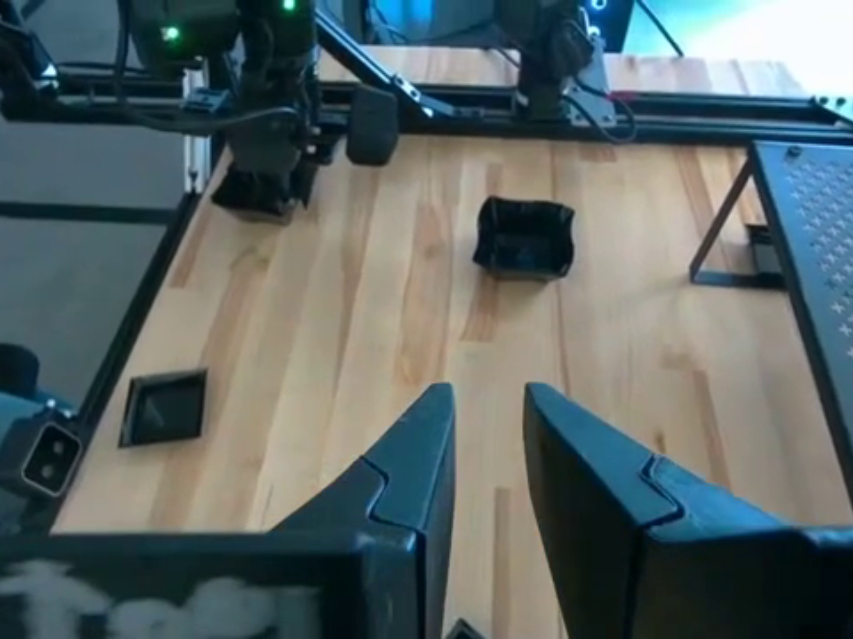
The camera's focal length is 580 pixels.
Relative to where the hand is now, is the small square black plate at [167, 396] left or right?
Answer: Left.
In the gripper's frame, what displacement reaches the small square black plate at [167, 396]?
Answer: Left: 0.238 m, down: 0.170 m, forward: 0.320 m.
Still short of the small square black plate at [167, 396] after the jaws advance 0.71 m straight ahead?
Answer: No.
